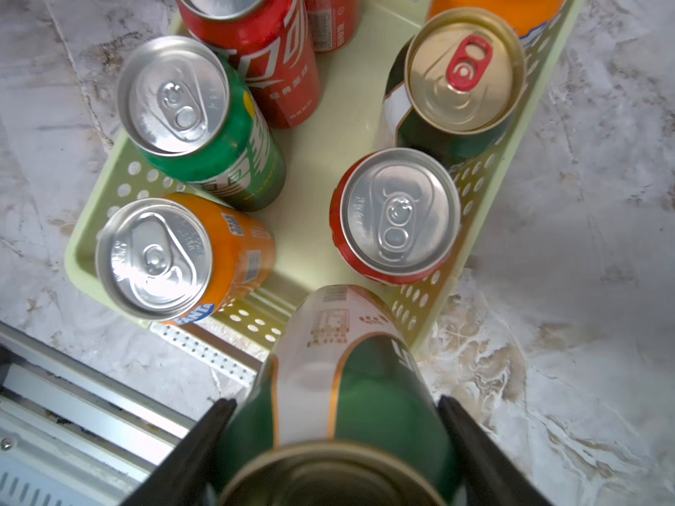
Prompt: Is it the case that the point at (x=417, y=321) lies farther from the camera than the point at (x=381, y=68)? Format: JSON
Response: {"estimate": false}

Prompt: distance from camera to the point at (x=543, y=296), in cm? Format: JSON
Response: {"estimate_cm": 24.0}

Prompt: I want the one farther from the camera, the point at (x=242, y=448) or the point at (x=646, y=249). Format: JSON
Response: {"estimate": "point at (x=646, y=249)"}

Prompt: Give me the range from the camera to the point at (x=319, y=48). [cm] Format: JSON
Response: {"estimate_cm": 23.2}

